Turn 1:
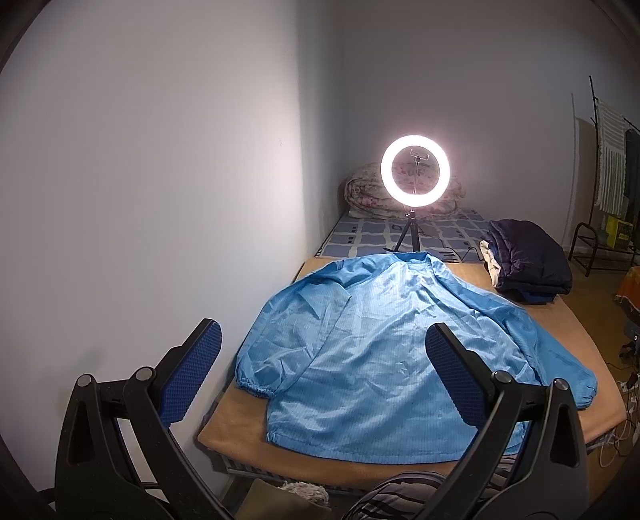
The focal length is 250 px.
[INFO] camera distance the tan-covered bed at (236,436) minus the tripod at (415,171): -507 millimetres
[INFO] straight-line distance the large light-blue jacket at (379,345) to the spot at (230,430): 371 millimetres
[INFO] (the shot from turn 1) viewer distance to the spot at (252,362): 490 millimetres
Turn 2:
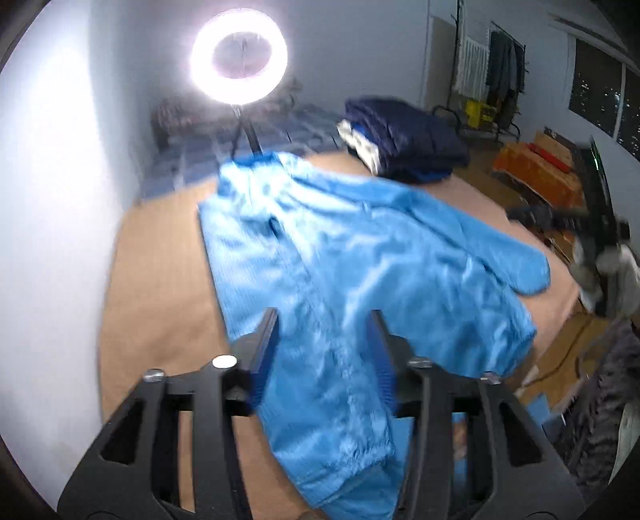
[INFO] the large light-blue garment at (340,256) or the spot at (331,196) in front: the large light-blue garment at (340,256)
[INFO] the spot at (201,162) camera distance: 794 millimetres
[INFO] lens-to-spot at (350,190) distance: 544 millimetres
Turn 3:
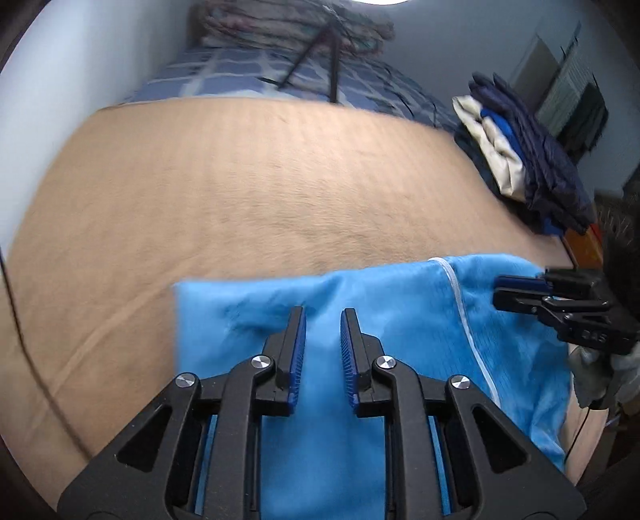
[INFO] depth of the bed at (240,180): 217 millimetres
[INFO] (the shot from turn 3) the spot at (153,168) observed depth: 196 millimetres
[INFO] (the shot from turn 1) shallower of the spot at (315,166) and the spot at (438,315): the spot at (438,315)
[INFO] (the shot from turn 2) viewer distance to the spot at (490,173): 1662 millimetres
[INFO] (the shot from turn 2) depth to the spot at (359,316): 324 millimetres
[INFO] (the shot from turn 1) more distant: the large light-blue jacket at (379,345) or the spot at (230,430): the large light-blue jacket at (379,345)
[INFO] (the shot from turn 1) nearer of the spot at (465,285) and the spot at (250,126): the spot at (250,126)
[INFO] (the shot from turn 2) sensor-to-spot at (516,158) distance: 1308 millimetres
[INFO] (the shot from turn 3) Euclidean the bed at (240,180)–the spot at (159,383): 183 millimetres
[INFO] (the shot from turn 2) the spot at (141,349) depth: 275 millimetres
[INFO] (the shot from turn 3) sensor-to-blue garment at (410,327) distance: 150 millimetres
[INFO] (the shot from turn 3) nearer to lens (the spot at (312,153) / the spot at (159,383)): the spot at (159,383)
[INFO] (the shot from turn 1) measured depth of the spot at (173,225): 337 millimetres
